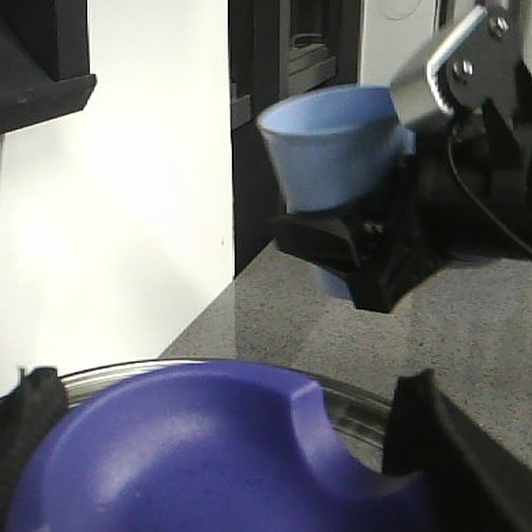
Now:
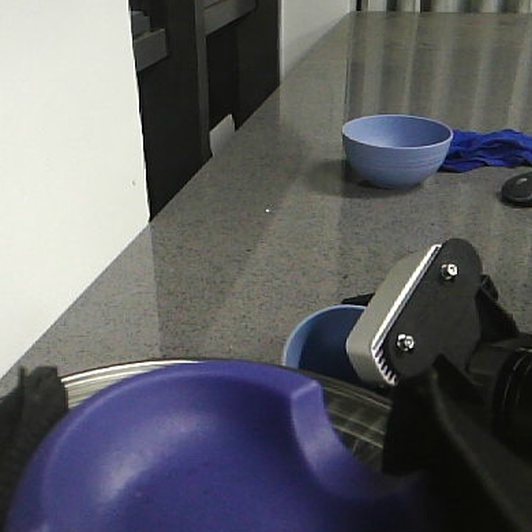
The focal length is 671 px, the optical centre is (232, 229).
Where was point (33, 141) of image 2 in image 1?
[144, 204]
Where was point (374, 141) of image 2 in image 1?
hidden
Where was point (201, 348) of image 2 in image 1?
hidden
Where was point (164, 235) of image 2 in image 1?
[247, 292]
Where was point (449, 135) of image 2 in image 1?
hidden
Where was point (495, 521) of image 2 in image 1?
on the gripper
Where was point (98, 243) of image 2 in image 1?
[189, 297]
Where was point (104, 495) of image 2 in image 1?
moved
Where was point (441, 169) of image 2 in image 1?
hidden
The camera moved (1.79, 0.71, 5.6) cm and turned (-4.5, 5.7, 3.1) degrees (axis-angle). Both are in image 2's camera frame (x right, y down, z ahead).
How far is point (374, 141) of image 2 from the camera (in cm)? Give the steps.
In image 1: hidden, so can't triangulate
Estimated depth: about 93.8 cm
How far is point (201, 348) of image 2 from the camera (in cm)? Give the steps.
In image 1: hidden, so can't triangulate
Estimated depth: about 59.4 cm
